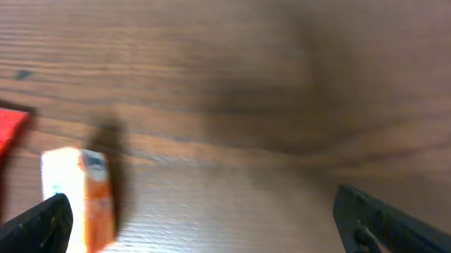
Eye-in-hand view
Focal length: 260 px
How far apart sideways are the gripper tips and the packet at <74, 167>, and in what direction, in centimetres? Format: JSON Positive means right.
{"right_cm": -8.1}
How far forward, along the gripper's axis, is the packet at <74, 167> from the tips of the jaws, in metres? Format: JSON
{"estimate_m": 0.071}
